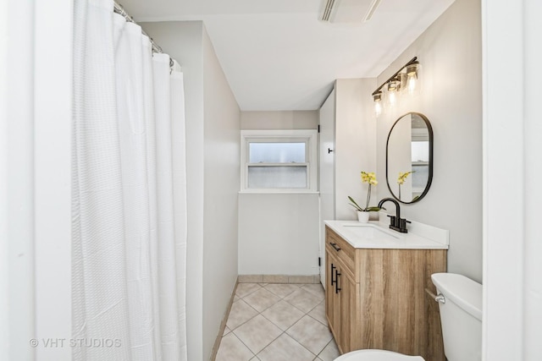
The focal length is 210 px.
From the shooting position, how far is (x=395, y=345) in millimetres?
1184

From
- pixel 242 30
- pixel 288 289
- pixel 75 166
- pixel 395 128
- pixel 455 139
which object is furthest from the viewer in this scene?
pixel 288 289

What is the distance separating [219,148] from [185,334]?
1285 millimetres

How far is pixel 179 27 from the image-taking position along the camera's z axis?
51.2 inches

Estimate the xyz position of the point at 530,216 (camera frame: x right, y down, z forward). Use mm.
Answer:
(411, 58, 325)

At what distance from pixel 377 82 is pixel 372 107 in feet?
0.80

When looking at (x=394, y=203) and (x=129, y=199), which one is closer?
(x=129, y=199)

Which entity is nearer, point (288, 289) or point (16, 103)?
point (16, 103)

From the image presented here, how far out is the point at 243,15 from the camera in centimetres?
124

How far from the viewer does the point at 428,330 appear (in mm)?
1168

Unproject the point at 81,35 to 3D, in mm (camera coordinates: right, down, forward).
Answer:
(-600, -459, 650)

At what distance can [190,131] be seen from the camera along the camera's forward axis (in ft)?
4.19

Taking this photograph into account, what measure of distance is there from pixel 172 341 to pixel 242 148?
2232 millimetres

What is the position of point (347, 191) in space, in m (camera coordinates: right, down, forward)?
(0.76, 0.11, 2.04)

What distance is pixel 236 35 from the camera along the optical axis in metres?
1.41

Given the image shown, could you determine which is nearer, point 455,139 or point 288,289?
point 455,139

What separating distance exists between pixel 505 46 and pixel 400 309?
1.33 meters

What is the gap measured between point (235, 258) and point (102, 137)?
2.13 m

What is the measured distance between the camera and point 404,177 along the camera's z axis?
154cm

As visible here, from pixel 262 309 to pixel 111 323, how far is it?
5.66 feet

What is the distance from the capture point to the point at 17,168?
13.6 inches

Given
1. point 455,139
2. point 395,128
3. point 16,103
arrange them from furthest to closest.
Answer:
point 395,128, point 455,139, point 16,103

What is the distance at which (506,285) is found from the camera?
0.35 metres
